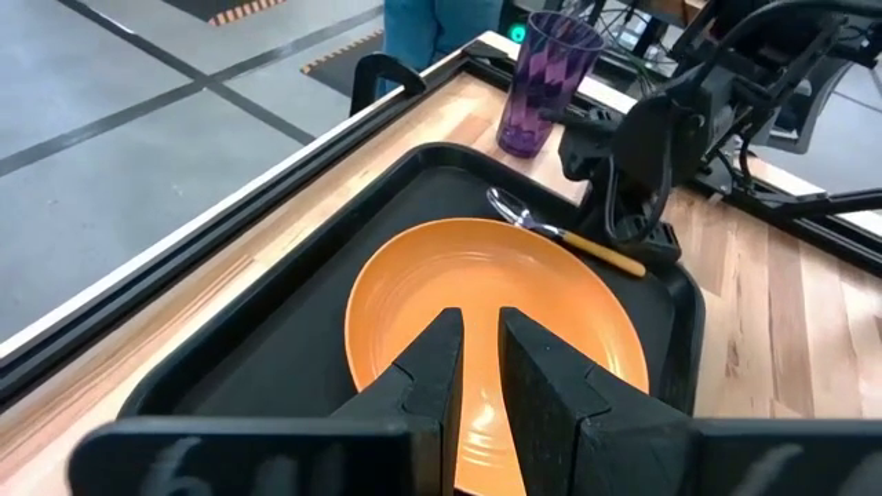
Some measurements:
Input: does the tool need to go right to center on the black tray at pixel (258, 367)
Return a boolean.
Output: false
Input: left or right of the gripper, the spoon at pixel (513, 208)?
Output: right
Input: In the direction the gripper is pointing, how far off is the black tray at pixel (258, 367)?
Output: 18.1 centimeters
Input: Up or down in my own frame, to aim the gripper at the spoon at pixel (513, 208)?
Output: down
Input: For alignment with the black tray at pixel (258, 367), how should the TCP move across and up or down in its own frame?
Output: left 14.7 centimeters and down 13.6 centimeters
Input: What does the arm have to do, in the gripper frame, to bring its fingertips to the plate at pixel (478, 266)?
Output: right 2.2 centimeters, down 10.4 centimeters and forward 30.3 centimeters
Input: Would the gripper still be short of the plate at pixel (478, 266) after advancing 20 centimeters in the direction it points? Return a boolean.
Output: true
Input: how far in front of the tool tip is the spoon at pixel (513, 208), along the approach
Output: 39.3 centimeters
